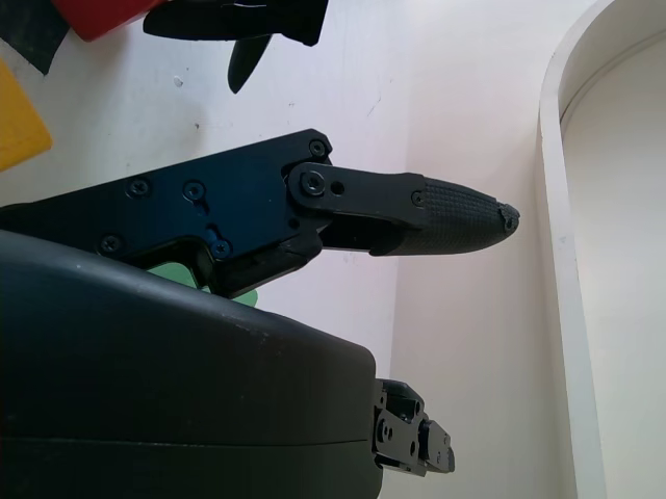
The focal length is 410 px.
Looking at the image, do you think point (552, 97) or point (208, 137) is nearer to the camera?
point (208, 137)

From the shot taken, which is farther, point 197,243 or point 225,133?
point 225,133

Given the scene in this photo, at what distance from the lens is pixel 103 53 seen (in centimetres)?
18.9

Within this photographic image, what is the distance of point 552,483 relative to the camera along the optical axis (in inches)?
22.25

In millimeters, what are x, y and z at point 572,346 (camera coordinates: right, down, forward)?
(303, 126, 533)

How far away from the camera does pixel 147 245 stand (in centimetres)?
7.5

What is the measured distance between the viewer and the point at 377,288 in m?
0.567

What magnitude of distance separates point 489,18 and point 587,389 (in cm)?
88.9

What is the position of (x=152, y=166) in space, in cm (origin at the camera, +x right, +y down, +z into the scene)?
(-9.9, -4.4, 21.3)

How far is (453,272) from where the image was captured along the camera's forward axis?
69.7 cm

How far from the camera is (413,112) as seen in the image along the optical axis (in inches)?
35.60

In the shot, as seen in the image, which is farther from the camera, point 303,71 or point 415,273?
point 415,273

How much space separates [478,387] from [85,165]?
23.64 inches

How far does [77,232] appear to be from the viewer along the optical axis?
2.74 inches

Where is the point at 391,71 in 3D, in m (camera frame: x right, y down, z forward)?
(0.087, -0.311, 0.707)

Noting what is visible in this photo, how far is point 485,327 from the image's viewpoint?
657 millimetres

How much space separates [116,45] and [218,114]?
7.7 cm

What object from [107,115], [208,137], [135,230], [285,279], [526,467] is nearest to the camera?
[135,230]

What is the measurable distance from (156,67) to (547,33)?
1030 millimetres

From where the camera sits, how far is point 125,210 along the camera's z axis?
7.4 centimetres

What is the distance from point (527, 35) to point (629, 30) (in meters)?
0.212

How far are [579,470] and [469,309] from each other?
0.268 metres

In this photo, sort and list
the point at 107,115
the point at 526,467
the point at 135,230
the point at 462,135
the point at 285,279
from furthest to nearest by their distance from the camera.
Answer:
1. the point at 462,135
2. the point at 526,467
3. the point at 285,279
4. the point at 107,115
5. the point at 135,230
